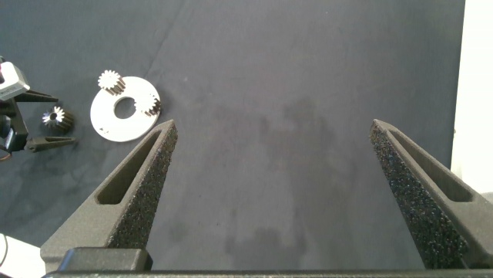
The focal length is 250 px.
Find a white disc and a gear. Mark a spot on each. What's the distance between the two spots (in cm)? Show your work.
White disc: at (119, 130), depth ≈ 48.6 cm
Gear: at (110, 81), depth ≈ 48.2 cm
Gap in the image plane ≈ 9.5 cm
Depth gap = 48.6 − 48.2 = 0.4 cm
Total distance = √(gap in the image plane² + depth gap²) = √(9.5² + 0.4²) = 9.5 cm
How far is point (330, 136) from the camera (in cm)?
47.0
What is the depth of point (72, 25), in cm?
57.9
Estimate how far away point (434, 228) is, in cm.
7.8
